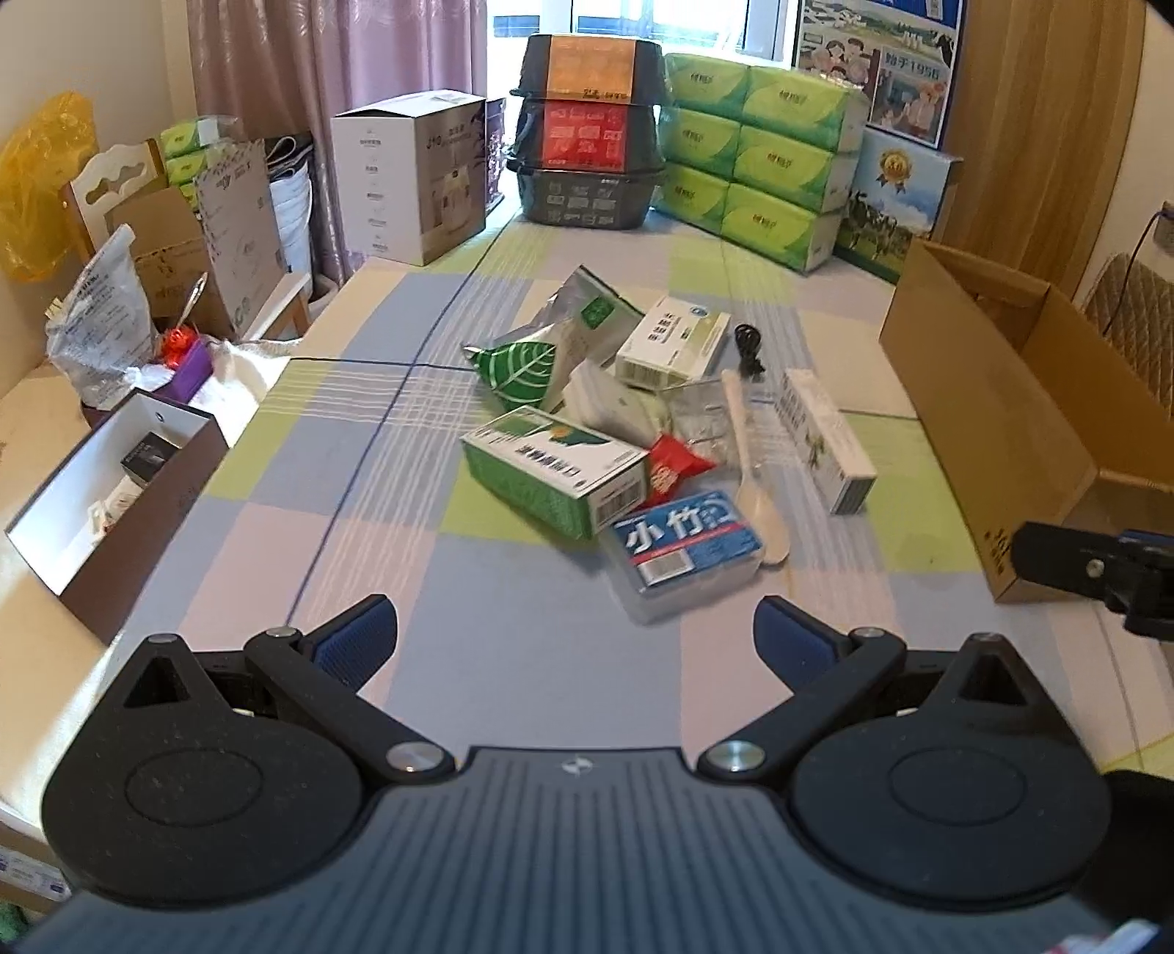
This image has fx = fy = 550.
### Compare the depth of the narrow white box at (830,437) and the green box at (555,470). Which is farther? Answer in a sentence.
I'd go with the narrow white box.

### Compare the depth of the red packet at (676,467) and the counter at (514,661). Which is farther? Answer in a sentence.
I'd go with the red packet.

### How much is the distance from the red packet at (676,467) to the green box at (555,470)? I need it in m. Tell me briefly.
Best guess: 0.082 m.

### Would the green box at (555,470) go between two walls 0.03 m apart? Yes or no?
no

